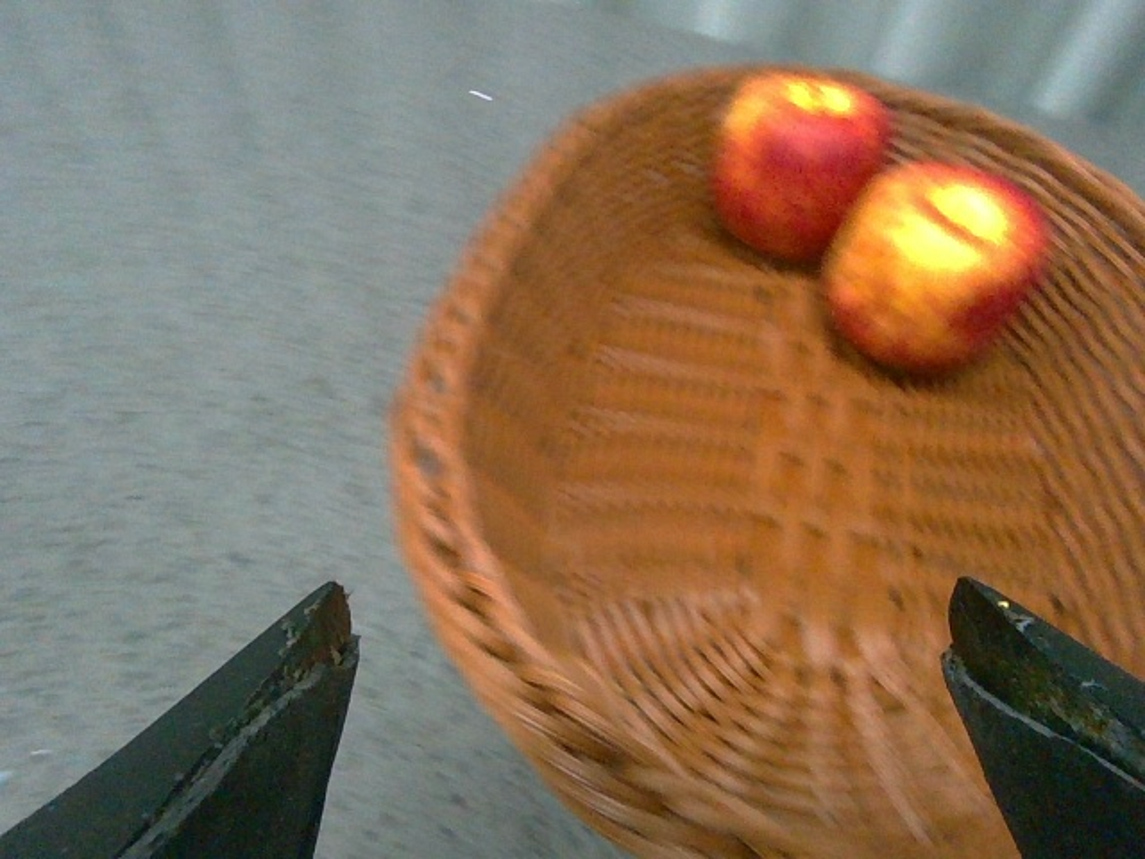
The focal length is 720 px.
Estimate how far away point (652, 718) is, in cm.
19.1
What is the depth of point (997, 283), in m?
0.24
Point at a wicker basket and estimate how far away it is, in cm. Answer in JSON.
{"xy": [689, 532], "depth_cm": 23.5}
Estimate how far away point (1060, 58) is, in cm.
48.7
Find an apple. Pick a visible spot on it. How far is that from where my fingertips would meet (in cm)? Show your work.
Where the fingertips would meet: at (634, 591), depth: about 10.2 cm
Apple: at (800, 138), depth: about 27.8 cm
Ahead = object depth - fingertip depth = 27.8 - 10.2 = 17.6 cm
Right of the fingertips: about 8.1 cm
Down from the fingertips: about -13.9 cm
Total distance = sqrt(ahead^2 + right^2 + down^2) = sqrt(17.6^2 + 8.1^2 + (-13.9)^2) = 23.8 cm
